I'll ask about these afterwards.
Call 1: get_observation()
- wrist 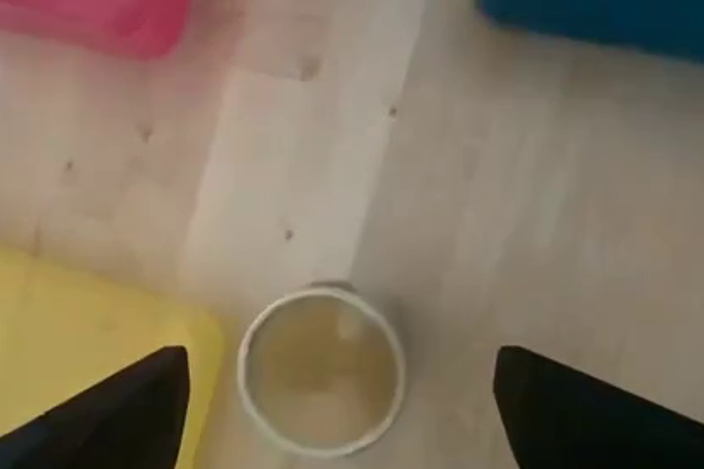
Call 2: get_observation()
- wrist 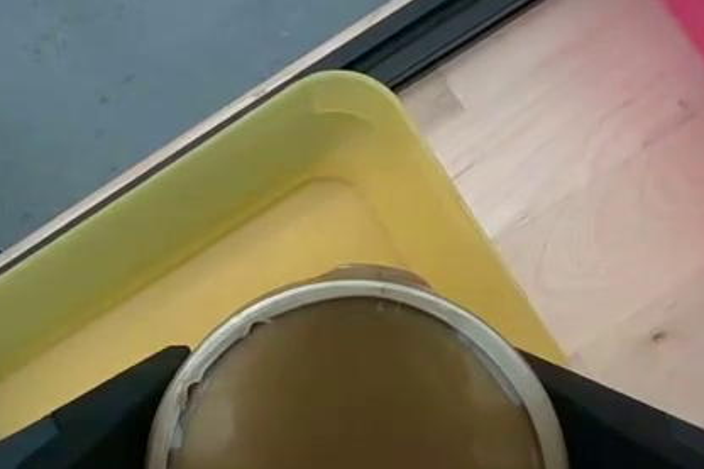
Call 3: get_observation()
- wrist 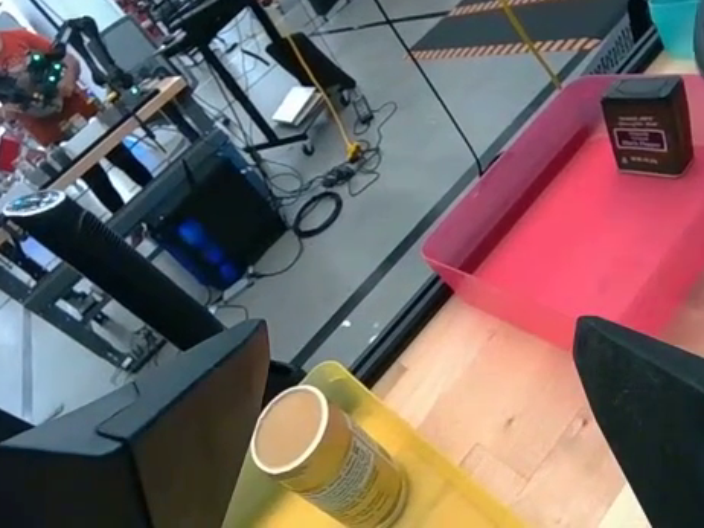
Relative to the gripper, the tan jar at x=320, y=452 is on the left.
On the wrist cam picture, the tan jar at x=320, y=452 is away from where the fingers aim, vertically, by 14.7 cm down.
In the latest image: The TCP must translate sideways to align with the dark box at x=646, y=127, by 22.1 cm right.
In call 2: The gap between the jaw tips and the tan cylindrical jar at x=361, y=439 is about 3.9 cm.
